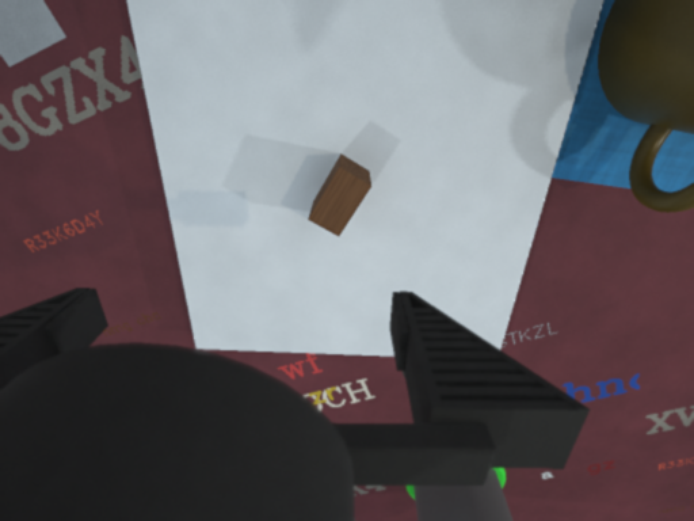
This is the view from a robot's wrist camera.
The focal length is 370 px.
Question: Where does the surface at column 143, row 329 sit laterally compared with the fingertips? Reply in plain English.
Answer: Maybe 12.6 cm left.

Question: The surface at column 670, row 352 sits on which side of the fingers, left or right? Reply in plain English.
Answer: Right, no doubt.

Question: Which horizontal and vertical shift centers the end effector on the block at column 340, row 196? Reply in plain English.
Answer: The move is 2.7 cm right and 0.7 cm up.

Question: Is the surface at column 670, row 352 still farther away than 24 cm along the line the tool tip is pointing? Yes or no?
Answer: No.

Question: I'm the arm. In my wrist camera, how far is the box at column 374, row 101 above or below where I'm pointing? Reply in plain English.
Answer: 4.8 cm up.

